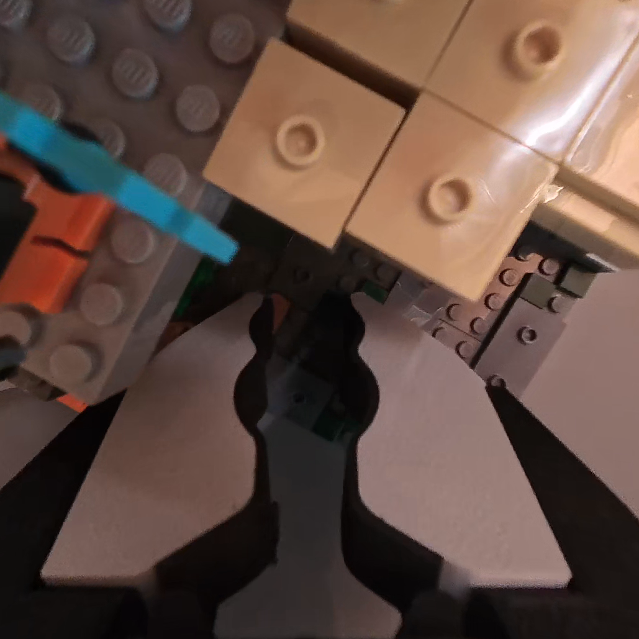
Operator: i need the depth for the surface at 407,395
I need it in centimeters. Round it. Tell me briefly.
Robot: The camera sees the surface at 407,395 at a depth of 9 cm.
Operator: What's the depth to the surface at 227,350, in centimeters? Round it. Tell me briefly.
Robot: Along the camera's viewing axis, the surface at 227,350 is 10 cm out.
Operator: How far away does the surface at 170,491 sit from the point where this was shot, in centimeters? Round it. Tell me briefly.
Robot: The estimated depth of the surface at 170,491 from the camera is 7 cm.
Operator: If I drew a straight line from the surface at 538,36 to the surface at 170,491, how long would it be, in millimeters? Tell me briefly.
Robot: From the surface at 538,36 to the surface at 170,491 it is 72 mm.
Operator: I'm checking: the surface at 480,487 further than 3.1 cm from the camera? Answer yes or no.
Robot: Yes
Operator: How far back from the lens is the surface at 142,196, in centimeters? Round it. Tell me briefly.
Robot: The depth of the surface at 142,196 is 5 cm.
